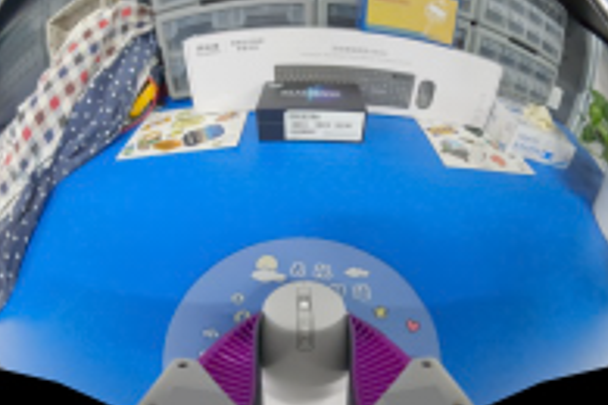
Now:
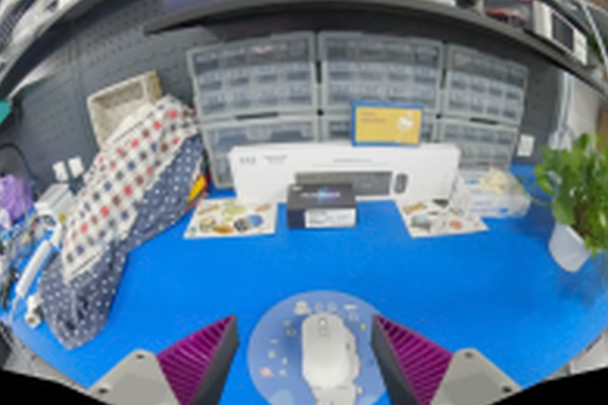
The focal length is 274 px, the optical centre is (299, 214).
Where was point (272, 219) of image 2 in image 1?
[238, 129]
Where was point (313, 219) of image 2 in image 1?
[297, 126]
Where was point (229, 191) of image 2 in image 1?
[186, 101]
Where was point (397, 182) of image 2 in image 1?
[421, 92]
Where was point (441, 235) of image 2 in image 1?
[482, 169]
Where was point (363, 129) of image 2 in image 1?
[377, 9]
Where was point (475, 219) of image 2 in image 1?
[518, 159]
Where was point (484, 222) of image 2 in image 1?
[529, 165]
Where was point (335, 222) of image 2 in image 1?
[331, 132]
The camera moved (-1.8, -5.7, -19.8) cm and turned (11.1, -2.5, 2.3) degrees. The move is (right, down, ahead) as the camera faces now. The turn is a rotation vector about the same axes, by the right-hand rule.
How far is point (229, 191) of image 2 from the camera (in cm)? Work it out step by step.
Match in image 1: (186, 101)
Lens distortion: too large to triangulate
Depth by eye ≈ 71.3 cm
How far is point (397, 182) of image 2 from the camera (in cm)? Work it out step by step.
Match in image 1: (421, 92)
Lens distortion: too large to triangulate
Depth by eye ≈ 60.4 cm
